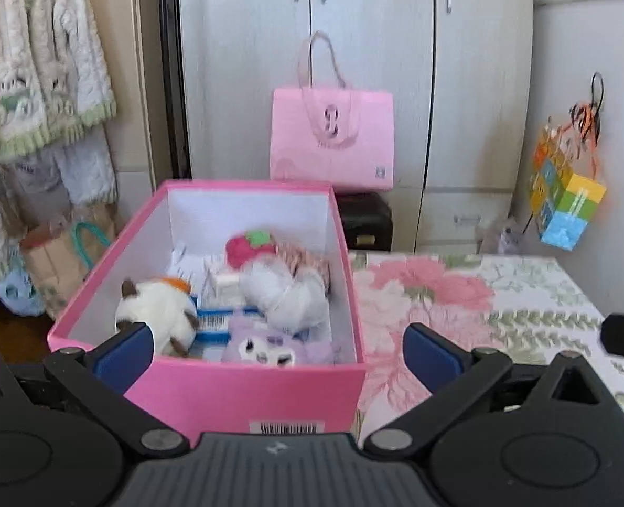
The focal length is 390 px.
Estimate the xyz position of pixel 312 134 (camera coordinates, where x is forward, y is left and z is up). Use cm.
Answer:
(93.9, -0.5, 29.4)

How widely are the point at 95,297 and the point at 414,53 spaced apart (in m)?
0.998

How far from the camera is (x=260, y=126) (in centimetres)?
102.4

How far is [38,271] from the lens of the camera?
907 mm

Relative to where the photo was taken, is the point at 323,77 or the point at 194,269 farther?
the point at 323,77

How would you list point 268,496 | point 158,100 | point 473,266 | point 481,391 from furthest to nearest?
point 158,100, point 473,266, point 481,391, point 268,496

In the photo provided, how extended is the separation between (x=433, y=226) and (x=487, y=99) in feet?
1.438

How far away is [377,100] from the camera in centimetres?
92.9

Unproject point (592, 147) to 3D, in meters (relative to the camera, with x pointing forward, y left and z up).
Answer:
(0.721, -0.670, 0.235)

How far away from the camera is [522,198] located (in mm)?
1134

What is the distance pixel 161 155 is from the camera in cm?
120.8

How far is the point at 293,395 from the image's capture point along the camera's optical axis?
0.217m

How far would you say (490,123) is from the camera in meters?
1.057

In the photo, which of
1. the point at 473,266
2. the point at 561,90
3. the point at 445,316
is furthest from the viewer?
the point at 561,90

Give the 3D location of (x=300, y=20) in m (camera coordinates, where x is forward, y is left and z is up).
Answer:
(0.887, 0.019, 0.603)

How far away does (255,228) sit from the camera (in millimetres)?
467

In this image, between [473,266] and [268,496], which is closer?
[268,496]

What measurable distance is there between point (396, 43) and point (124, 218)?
1042mm

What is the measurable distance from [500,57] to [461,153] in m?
0.325

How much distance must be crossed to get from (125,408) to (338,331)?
0.259 m

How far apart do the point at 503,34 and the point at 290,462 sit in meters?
1.231

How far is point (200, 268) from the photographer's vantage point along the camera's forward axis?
1.538 ft

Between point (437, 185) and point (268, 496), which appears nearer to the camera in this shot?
point (268, 496)
